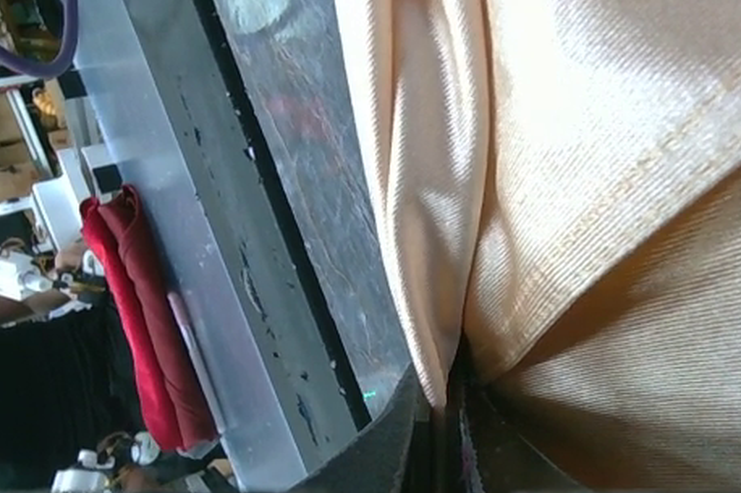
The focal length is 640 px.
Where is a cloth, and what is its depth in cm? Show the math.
Position in the image: (178, 419)
Endpoints: (107, 204), (187, 447)
Span in pixels = √((187 - 107)² + (447 - 204)²) = 256 px
Physical span ≈ 24.2 cm
Depth = focal length × physical span / span in pixels = 640 × 24.2 / 256 = 60.5 cm
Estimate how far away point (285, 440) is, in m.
0.377
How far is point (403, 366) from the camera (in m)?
0.191
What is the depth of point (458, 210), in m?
0.108
